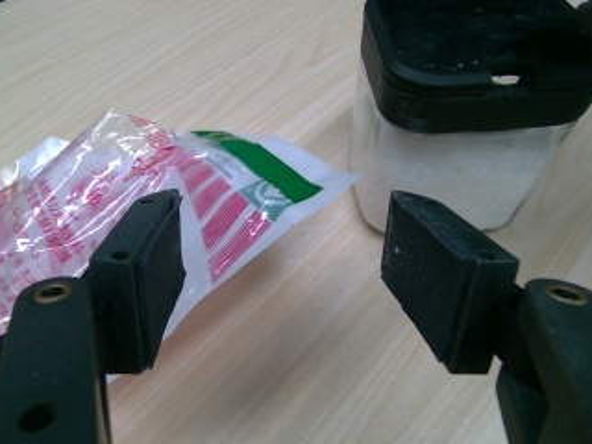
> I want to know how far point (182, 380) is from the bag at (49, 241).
7.5 cm
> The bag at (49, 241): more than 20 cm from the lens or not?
no
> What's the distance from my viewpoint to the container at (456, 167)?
16.4 cm
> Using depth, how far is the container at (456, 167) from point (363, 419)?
10.2 cm
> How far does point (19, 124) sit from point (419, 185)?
26.8 cm
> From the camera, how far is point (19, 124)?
26.4 cm
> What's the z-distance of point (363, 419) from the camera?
15.2 cm
